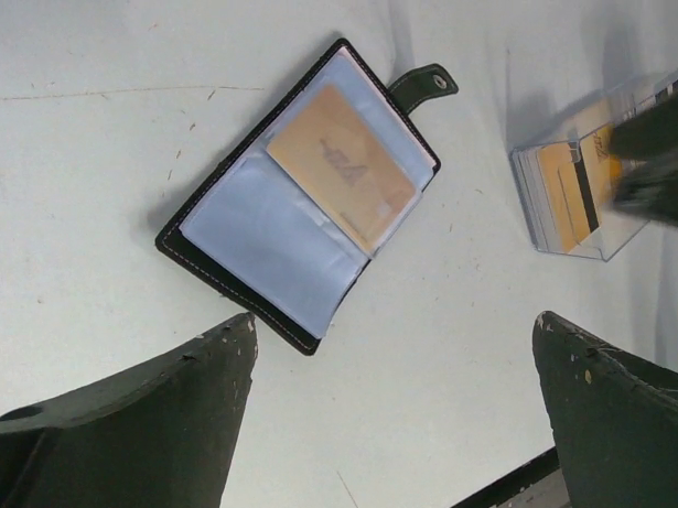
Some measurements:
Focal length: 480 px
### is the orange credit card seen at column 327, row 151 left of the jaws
yes

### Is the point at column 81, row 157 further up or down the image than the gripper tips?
up

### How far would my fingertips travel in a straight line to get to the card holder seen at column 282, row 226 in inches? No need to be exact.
approximately 5 in

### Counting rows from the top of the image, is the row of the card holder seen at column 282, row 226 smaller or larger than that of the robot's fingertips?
smaller

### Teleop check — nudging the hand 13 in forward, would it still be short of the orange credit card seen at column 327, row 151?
no

